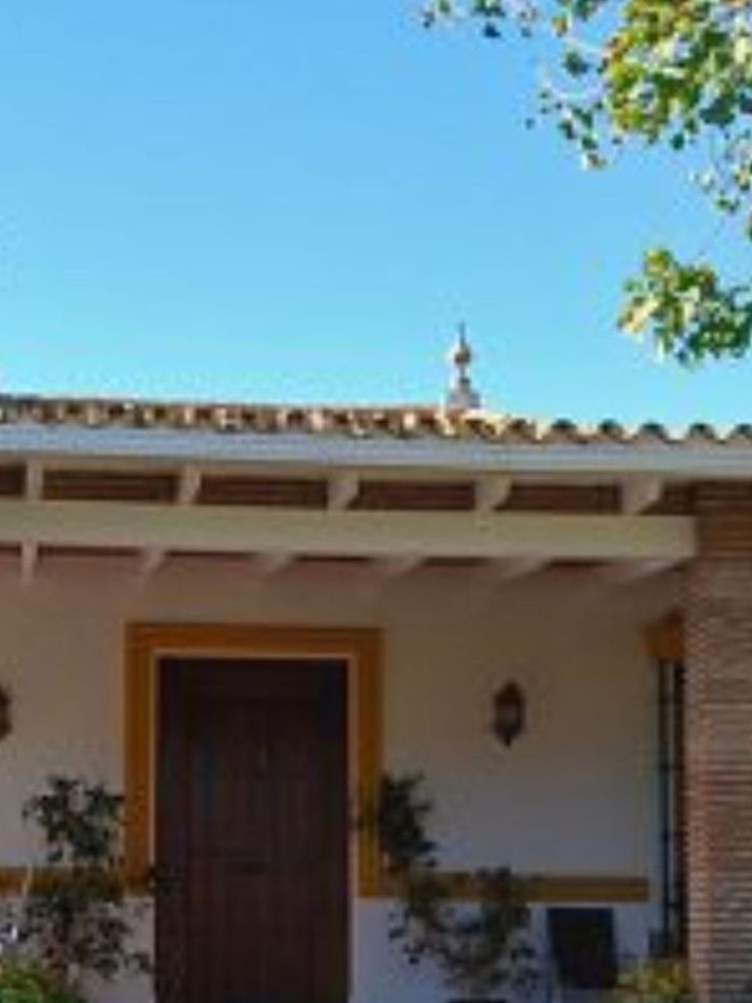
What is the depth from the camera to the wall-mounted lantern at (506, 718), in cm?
1360.2
